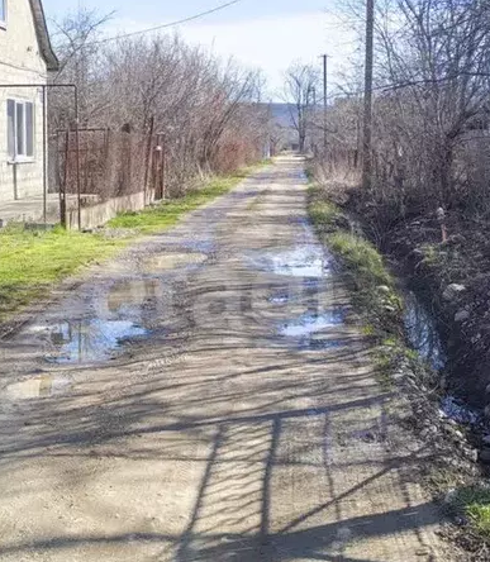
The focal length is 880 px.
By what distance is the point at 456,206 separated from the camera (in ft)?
58.4

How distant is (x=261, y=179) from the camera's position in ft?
144

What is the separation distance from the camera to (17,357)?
7.53 metres

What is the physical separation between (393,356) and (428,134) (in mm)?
10812

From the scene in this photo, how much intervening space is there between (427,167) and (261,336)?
36.3 ft

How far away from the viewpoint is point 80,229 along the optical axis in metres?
17.0

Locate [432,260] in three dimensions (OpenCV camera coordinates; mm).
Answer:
(2910, -322, 13804)

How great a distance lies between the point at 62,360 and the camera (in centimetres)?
753

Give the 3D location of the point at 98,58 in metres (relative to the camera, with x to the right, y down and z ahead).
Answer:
(-6.55, -9.90, 39.23)

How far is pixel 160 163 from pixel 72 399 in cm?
2109

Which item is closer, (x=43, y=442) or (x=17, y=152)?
(x=43, y=442)

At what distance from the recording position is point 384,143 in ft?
75.2

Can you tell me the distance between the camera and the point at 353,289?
1152 centimetres

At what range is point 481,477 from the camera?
18.3 ft

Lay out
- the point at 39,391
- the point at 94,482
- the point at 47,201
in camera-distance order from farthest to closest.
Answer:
the point at 47,201, the point at 39,391, the point at 94,482

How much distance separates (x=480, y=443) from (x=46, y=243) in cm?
954

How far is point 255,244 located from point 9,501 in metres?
11.7

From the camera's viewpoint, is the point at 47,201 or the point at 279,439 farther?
the point at 47,201

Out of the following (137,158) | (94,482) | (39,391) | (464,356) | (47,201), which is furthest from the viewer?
(137,158)

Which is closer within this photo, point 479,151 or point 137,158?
point 479,151

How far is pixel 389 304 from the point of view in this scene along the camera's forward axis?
10.7m

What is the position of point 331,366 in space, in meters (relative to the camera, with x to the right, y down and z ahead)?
(0.73, 0.73, 7.54)

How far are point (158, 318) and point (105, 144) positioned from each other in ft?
36.4
